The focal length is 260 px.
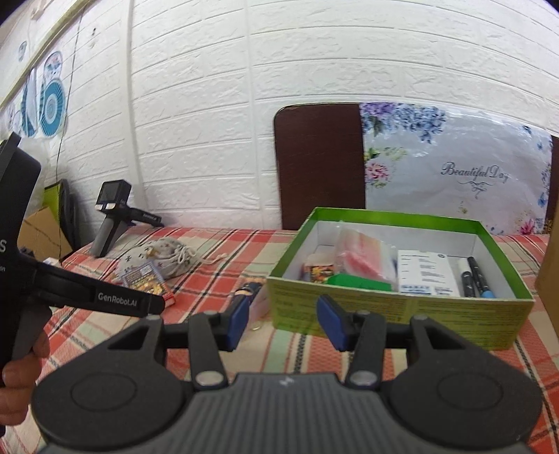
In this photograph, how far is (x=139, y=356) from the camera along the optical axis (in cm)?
5.8

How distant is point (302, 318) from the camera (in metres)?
0.242

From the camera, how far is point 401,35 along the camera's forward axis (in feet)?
1.092

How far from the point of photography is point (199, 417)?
0.042m

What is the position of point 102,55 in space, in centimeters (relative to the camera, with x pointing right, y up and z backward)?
(-49.9, 50.3, -42.9)

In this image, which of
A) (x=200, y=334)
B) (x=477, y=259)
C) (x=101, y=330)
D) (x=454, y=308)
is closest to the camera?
(x=200, y=334)

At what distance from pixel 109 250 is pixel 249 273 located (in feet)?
1.134

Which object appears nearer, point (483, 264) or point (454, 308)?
point (454, 308)

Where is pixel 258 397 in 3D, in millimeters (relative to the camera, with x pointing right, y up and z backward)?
(-6, -35, -50)

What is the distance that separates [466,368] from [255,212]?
0.510 meters

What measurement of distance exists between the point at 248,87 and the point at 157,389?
510 mm

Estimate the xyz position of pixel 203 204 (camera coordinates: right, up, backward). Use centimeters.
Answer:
(-18.6, 8.0, -55.8)

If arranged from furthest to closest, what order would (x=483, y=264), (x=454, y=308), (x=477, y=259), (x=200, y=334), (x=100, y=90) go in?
(x=100, y=90) > (x=477, y=259) > (x=483, y=264) > (x=454, y=308) > (x=200, y=334)

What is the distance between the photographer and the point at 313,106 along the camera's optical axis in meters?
0.418

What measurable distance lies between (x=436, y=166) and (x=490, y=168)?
0.126 meters

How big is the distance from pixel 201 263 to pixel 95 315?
190mm

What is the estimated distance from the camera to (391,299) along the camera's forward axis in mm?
199

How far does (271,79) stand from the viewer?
1.381 ft

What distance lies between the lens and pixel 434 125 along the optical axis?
1.228ft

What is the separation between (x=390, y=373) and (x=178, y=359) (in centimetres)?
20.2

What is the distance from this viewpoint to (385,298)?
20.1cm

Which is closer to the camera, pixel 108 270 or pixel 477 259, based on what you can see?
pixel 477 259
